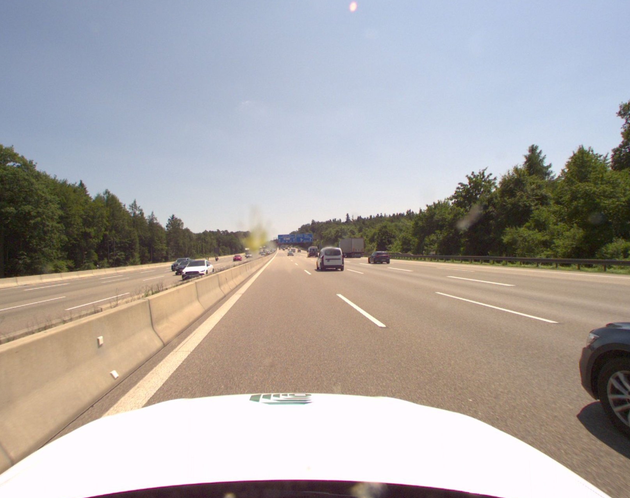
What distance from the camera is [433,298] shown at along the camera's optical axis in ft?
40.8

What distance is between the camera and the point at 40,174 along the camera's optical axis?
61338mm

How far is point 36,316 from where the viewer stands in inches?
466

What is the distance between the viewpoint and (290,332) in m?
7.16

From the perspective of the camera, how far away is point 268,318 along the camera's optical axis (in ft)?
28.5

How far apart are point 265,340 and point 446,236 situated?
53489 mm

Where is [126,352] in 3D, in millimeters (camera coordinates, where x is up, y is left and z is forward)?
(-1355, 2511, 4783)

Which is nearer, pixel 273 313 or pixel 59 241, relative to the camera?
pixel 273 313

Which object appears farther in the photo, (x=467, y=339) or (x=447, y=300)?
(x=447, y=300)

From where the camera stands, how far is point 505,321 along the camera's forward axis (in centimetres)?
845

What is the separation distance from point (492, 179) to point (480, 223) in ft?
45.9

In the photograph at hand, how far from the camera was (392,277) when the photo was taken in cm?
2217

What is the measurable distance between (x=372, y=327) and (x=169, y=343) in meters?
3.89

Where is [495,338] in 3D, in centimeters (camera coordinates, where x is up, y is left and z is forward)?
(-150, -302, 679)

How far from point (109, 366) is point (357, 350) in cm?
343

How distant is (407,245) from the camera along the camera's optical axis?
77014 mm

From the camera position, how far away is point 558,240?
36.0 metres

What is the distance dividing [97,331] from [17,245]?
290 feet

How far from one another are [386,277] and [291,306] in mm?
12324

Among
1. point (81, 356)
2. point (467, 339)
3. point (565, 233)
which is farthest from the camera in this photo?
point (565, 233)

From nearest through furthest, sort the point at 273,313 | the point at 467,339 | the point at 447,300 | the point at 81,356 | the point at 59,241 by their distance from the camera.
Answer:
the point at 81,356 → the point at 467,339 → the point at 273,313 → the point at 447,300 → the point at 59,241

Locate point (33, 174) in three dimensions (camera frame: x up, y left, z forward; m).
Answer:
(12.75, 48.80, 60.69)

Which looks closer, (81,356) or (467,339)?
(81,356)
